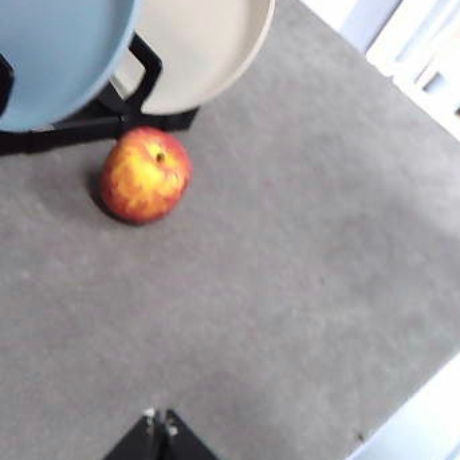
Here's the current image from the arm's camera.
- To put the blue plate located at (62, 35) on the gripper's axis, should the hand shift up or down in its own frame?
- up
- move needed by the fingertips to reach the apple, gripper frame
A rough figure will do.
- left: 0 inches / up: 0 inches / forward: 14 inches
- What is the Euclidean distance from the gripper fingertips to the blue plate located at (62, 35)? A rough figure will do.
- 17 inches
